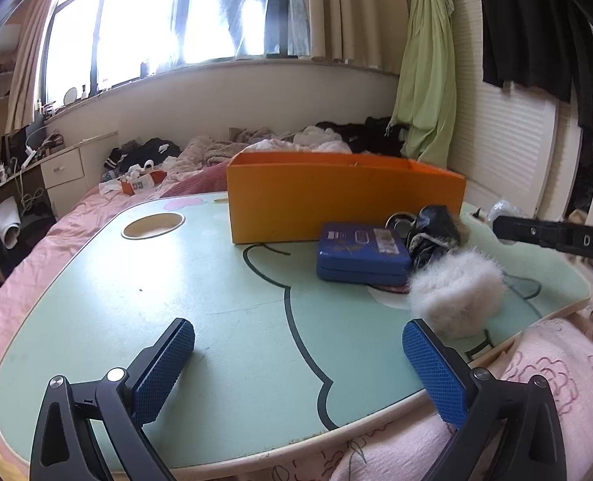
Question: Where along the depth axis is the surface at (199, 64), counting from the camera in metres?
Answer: 1.089 m

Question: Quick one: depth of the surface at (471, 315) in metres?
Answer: 0.099 m

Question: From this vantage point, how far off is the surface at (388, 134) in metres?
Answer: 1.162 m

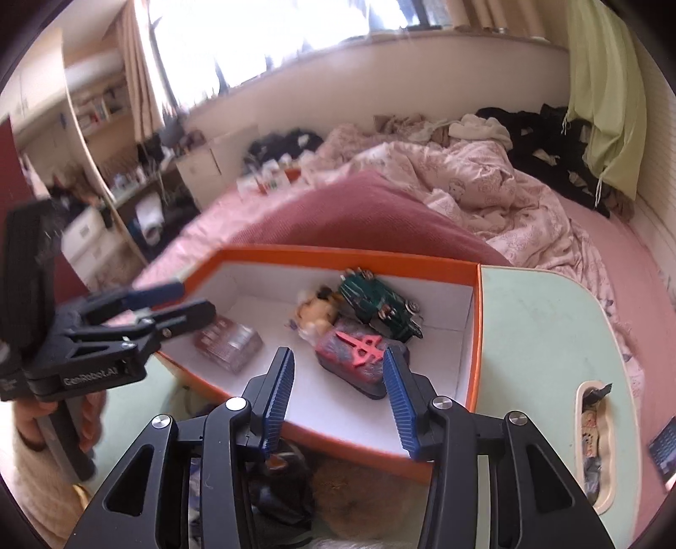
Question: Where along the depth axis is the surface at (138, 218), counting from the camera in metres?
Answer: 1.433 m

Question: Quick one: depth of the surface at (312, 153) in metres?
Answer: 1.078 m

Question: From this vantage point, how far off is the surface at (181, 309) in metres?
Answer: 0.136 m

